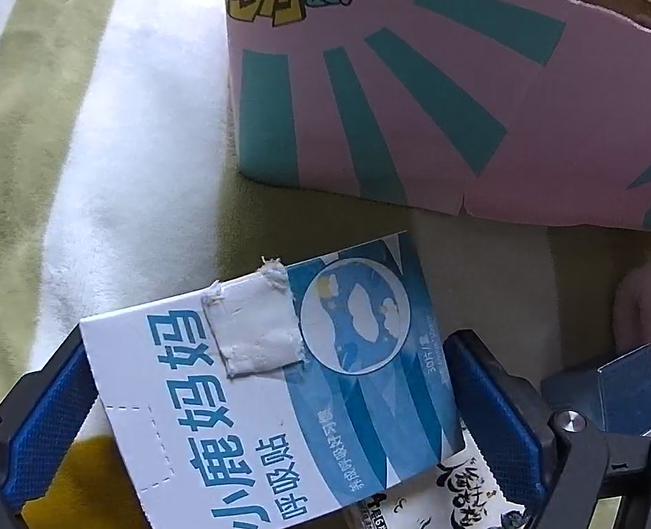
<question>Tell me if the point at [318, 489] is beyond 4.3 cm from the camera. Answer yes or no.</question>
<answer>Yes</answer>
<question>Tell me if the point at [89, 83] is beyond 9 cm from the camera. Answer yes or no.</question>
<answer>Yes</answer>
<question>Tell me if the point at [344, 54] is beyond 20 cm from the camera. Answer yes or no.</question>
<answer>No</answer>
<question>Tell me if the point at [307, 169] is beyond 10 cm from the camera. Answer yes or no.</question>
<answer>Yes</answer>
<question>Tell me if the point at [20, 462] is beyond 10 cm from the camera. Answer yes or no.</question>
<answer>No</answer>
